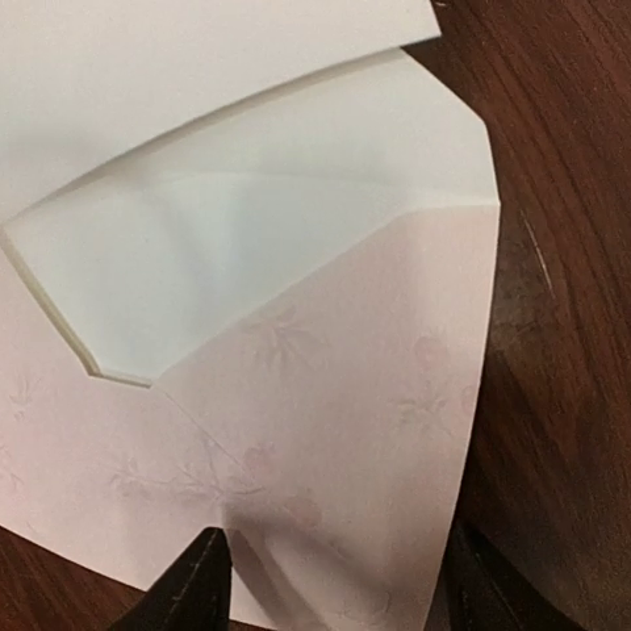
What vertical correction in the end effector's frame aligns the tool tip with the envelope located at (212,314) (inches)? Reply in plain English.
The TCP, moving up or down in the end effector's frame to center on the envelope located at (212,314), needs to go 1.9in up.
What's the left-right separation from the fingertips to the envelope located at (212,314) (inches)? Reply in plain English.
To be in line with the envelope located at (212,314), the fingertips should slide 1.1in to the left.
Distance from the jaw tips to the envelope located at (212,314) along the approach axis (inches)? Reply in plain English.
The gripper's remaining advance to be level with the envelope located at (212,314) is 1.0in.
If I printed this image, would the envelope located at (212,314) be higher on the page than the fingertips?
Yes.
